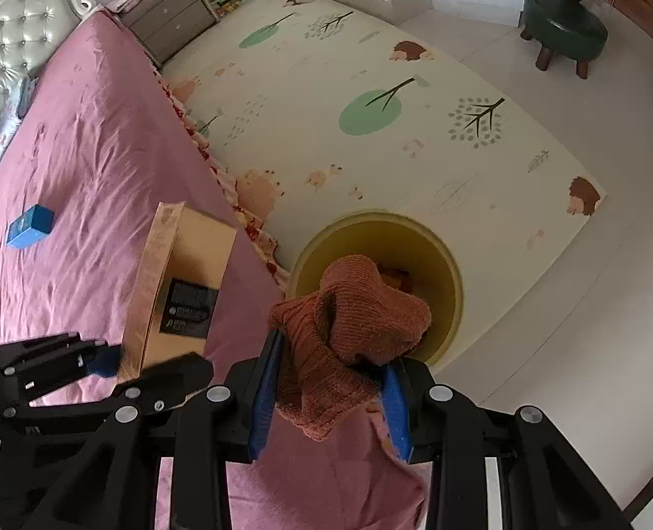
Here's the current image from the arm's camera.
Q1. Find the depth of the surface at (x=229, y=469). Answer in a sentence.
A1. The range from the camera to the surface at (x=229, y=469) is 218 millimeters.

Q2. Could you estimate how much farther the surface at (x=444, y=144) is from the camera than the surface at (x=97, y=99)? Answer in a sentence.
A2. Along the depth axis, the surface at (x=444, y=144) lies beyond the surface at (x=97, y=99) by 336 millimeters.

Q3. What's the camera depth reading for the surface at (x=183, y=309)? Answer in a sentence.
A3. From where the picture was taken, the surface at (x=183, y=309) is about 138 millimeters away.

